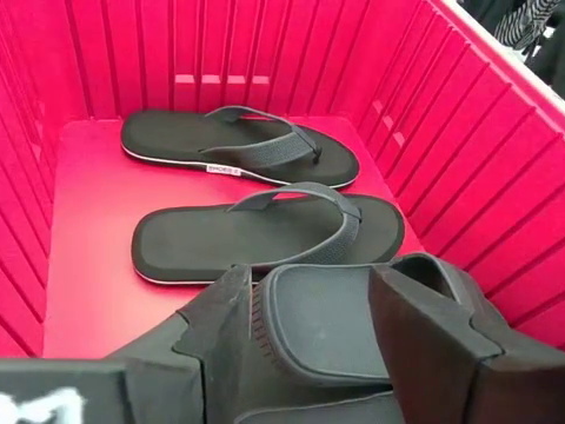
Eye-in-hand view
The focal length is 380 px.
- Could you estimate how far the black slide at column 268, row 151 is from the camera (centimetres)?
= 42.0
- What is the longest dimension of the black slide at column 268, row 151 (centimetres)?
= 28.9
